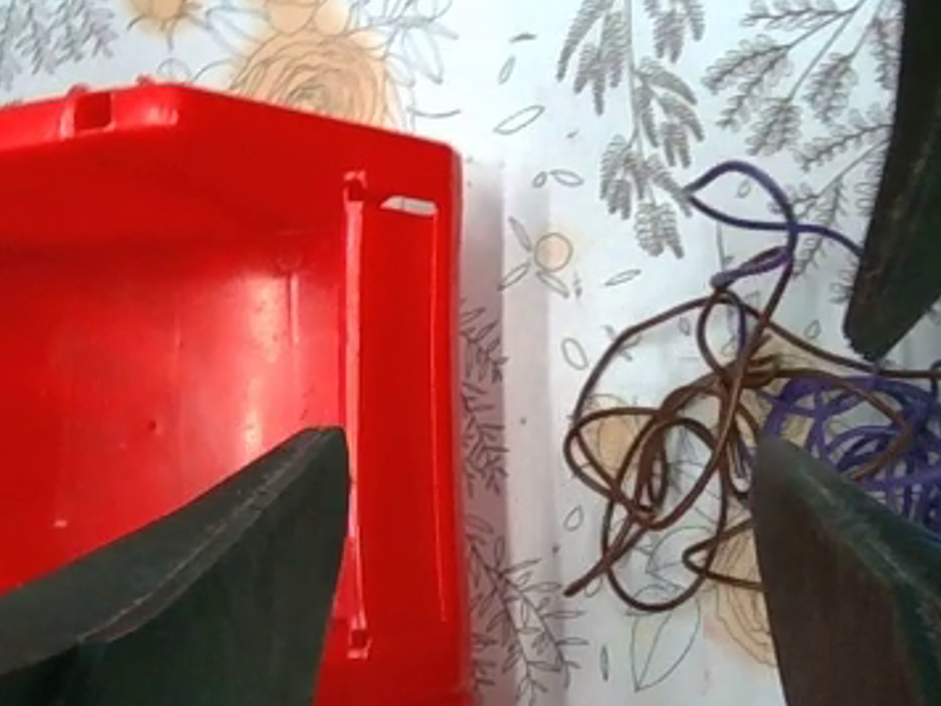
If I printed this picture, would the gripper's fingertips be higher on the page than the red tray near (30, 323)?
no
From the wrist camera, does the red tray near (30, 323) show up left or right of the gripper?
left
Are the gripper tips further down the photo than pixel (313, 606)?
no
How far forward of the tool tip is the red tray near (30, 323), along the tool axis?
10 centimeters
